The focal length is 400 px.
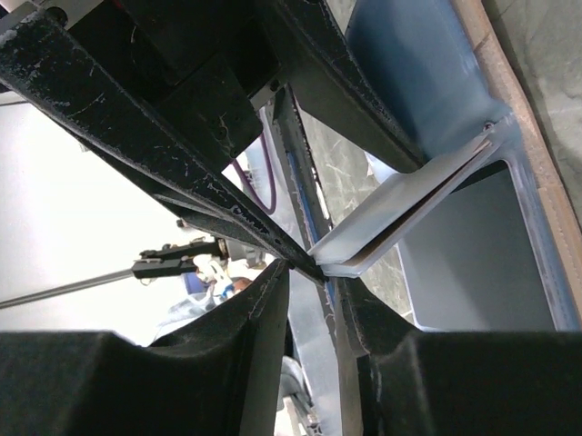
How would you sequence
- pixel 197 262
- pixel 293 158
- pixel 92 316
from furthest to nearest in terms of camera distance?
pixel 92 316 > pixel 197 262 > pixel 293 158

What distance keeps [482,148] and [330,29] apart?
0.227ft

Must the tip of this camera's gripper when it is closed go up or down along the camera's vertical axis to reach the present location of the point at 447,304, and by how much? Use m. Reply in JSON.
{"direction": "down", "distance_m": 0.020}

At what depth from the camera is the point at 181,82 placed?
6.09 inches

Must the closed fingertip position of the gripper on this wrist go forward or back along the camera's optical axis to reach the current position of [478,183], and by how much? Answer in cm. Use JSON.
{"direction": "back", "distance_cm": 2.2}

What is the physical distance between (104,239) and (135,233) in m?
0.189

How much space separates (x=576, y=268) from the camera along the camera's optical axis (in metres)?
0.094

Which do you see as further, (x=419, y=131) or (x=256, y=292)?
(x=419, y=131)

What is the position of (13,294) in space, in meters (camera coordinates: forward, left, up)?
(2.531, 1.673, -0.465)

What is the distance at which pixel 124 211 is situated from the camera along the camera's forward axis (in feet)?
9.074

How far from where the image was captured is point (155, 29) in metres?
0.138

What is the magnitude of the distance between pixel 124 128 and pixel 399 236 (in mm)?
93

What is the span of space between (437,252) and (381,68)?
0.081m

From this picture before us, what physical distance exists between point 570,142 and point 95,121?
0.130m

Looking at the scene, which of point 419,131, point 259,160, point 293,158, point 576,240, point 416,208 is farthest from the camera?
point 259,160

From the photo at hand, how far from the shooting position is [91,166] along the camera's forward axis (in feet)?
9.069

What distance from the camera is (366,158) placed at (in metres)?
0.225

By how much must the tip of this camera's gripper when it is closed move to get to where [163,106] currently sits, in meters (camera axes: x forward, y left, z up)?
(0.007, 0.057, 0.061)

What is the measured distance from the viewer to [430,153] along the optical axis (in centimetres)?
14.4

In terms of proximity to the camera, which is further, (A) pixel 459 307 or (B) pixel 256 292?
(A) pixel 459 307

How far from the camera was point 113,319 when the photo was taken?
2.659m

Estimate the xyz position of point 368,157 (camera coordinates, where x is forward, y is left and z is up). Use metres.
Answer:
(0.210, -0.042, 0.033)

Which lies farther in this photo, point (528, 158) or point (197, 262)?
point (197, 262)

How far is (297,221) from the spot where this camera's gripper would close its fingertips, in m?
0.307

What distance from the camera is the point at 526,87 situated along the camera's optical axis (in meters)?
0.100

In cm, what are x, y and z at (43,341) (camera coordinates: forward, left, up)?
(3.5, 2.1, -1.0)

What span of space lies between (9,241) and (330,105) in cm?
296.5
